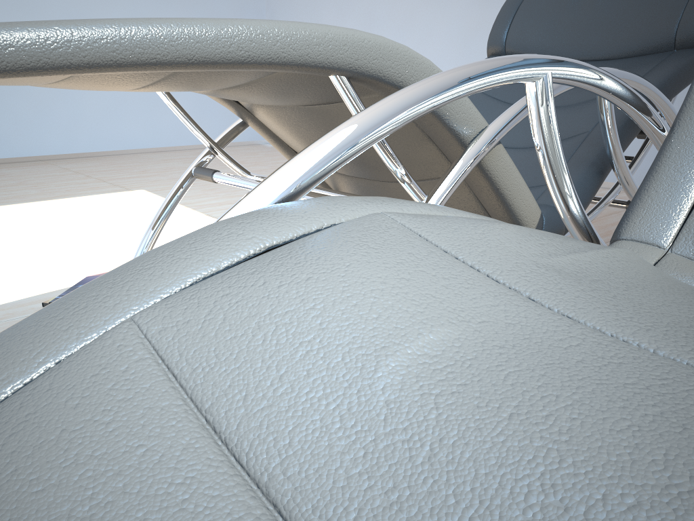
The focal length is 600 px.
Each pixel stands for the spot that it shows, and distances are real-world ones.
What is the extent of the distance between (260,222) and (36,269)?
2.00 m

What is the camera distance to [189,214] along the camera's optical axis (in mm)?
3020

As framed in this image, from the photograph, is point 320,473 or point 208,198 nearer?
point 320,473

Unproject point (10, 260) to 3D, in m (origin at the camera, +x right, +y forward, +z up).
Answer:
(-1.25, 2.23, 0.00)

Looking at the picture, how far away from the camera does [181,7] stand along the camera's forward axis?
553 cm

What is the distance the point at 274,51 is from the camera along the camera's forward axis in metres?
0.77

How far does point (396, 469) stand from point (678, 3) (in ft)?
6.27

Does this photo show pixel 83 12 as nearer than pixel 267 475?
No

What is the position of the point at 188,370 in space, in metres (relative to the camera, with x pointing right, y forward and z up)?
(-0.08, 0.29, -0.05)

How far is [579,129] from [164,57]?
1195 mm

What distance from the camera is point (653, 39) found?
5.66 feet

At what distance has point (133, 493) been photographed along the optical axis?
0.76 feet

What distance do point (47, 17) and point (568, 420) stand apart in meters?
5.61

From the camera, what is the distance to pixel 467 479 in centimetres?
21

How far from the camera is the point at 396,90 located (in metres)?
0.93

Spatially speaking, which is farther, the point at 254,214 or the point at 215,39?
the point at 215,39

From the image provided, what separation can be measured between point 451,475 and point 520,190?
3.42 feet

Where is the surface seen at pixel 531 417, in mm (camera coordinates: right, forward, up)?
(71, 231, -60)

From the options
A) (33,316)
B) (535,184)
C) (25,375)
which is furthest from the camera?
(535,184)

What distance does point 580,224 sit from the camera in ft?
2.83

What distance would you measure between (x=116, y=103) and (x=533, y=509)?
5739mm

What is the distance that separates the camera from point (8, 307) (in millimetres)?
1764

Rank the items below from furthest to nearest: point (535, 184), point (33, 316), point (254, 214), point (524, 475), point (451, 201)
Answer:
point (535, 184) → point (451, 201) → point (254, 214) → point (33, 316) → point (524, 475)
